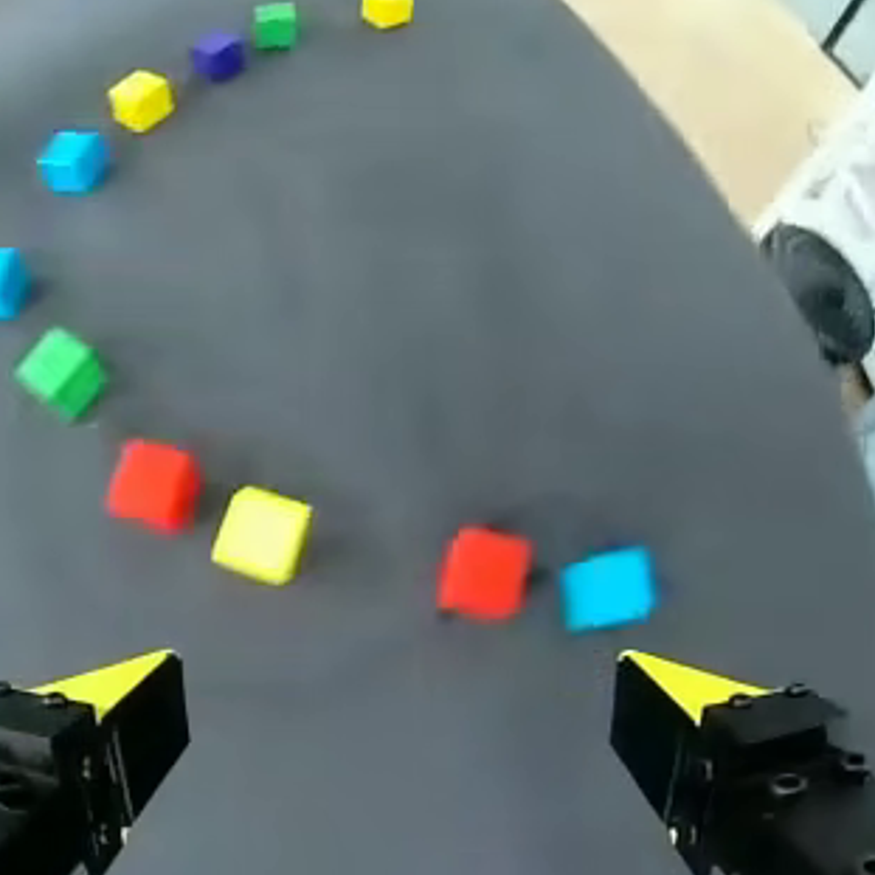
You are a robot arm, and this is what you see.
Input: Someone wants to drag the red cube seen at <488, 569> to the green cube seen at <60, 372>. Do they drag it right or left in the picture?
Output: Left.
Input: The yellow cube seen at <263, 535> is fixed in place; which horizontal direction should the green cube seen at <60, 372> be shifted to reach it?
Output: Right.
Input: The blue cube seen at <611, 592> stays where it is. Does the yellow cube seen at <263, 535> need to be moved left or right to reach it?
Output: Right.
